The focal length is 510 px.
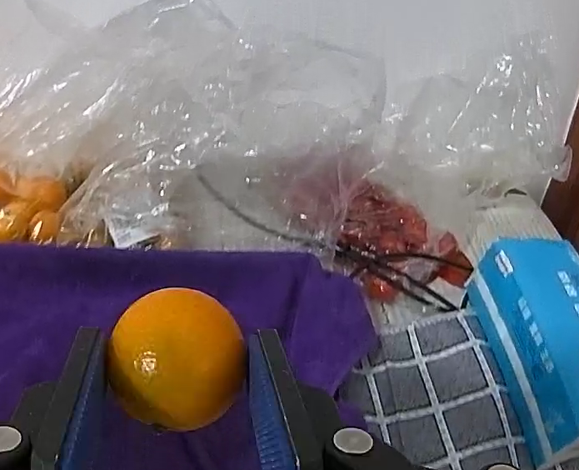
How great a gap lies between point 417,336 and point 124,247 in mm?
221

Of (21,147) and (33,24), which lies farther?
(21,147)

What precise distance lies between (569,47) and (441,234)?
0.270m

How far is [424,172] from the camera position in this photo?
443 mm

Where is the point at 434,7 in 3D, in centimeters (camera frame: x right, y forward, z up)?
(14.2, 43.0, 20.3)

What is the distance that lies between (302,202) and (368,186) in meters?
0.101

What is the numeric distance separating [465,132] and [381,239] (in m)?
0.120

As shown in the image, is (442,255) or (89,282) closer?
(89,282)

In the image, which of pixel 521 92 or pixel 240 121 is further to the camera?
pixel 521 92

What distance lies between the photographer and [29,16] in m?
0.299

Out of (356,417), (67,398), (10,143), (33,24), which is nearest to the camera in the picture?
(67,398)

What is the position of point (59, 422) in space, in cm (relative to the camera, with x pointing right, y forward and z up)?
(-3.6, 7.4, -3.1)

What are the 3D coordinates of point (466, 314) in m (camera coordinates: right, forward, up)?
(0.136, 0.370, -0.059)

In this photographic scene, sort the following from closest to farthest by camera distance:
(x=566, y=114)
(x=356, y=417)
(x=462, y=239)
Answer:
(x=356, y=417) < (x=462, y=239) < (x=566, y=114)

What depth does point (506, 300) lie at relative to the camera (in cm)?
33.4

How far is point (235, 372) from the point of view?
0.375 ft

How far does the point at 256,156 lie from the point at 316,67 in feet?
0.258

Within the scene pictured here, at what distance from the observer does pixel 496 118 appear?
0.407m

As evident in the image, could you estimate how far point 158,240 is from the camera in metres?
0.380

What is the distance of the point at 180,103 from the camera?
0.334 m

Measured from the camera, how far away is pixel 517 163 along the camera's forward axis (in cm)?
43.0

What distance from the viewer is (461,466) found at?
0.934ft

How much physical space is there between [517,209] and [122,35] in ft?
1.389
